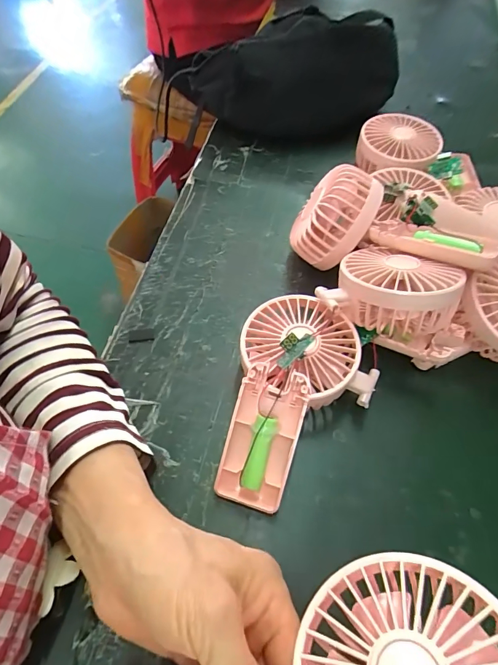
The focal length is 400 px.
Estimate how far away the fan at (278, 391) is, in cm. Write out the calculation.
Edges: (311, 295), (273, 514)
Physical span ≈ 16.1 cm
Span in the image = √((311 - 273)² + (514 - 295)²) = 222 px
Depth = focal length × physical span / span in the image = 400 × 16.1 / 222 = 29.0 cm
